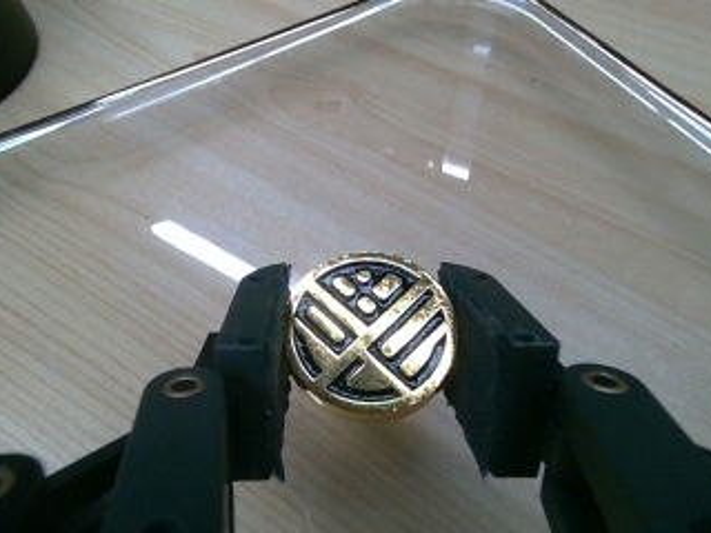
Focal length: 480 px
Prompt: Does the round gold knob fit in 1 cm of space side to side? True or false?
Response: false

